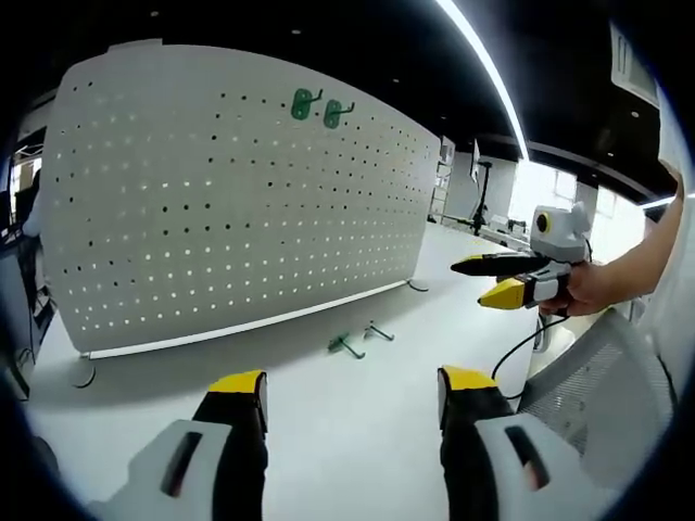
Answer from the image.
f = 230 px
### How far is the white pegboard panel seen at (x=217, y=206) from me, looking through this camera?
roughly 22.5 centimeters

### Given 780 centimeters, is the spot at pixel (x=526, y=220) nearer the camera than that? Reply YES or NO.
YES

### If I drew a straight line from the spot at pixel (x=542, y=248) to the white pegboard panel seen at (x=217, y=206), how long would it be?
roughly 40.0 centimeters

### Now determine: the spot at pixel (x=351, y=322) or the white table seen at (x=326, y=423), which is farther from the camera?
the spot at pixel (x=351, y=322)

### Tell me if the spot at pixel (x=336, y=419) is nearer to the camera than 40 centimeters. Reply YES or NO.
YES

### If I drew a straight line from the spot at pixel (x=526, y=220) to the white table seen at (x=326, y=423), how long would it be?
roughly 547.4 centimeters

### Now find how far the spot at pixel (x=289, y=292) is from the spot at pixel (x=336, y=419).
roughly 20.1 centimeters

